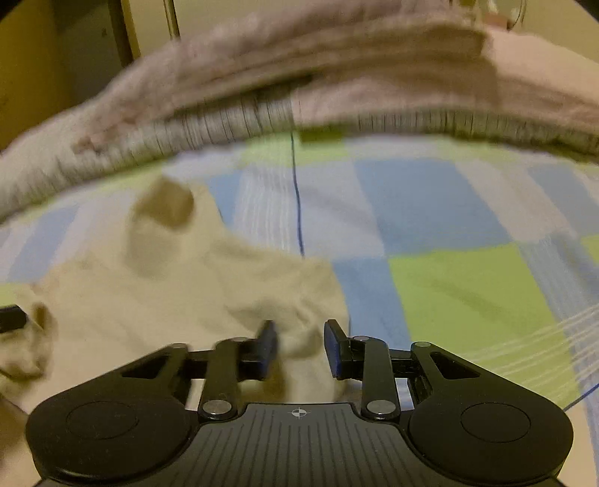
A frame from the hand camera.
### the depth at the spot at (x=78, y=265)? Roughly is fine. Tell me briefly.
It's 27 cm away.

### What's the z-distance of the spot at (x=110, y=204) from the camera? Roughly is fine. Tell me briefly.
Somewhere near 35 cm.

### Tell me the distance from the camera to the spot at (x=307, y=182). Roughly is fine. Tell me briefly.
Somewhere near 31 cm.

### Give me the direct distance from the spot at (x=78, y=265) to the spot at (x=496, y=289). Roughly is fine. Tell me briefly.
Approximately 44 cm.

### How far off is the spot at (x=144, y=86) from whoever took this picture? Roughly is fine. Tell me briefly.
Maybe 36 cm.

